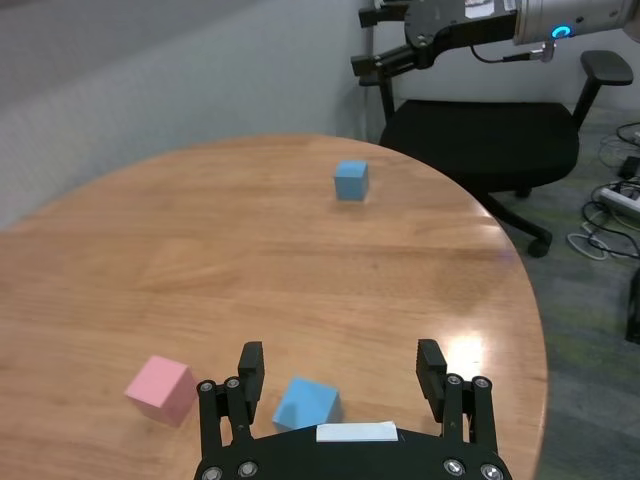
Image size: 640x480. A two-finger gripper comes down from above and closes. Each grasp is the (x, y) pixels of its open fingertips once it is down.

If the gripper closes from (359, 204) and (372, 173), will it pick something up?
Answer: Yes

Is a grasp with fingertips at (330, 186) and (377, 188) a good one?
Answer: Yes

